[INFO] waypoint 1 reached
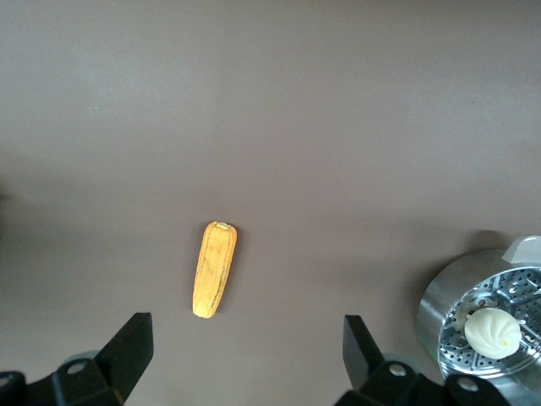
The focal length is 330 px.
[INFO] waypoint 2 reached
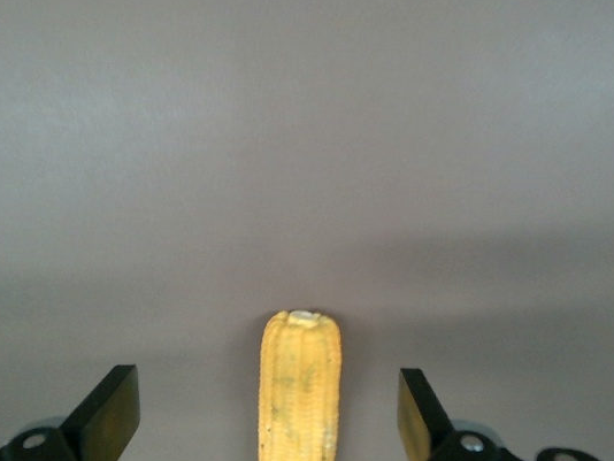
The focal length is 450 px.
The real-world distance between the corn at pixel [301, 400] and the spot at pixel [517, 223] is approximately 17.8 centimetres.
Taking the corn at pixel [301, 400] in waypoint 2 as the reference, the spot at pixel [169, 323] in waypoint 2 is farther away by 4.3 centimetres.
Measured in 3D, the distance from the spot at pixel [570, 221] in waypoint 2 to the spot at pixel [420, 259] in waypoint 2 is 10.1 centimetres.
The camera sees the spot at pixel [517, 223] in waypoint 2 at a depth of 29.1 centimetres.
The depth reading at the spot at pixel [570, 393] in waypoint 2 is 30.6 centimetres.
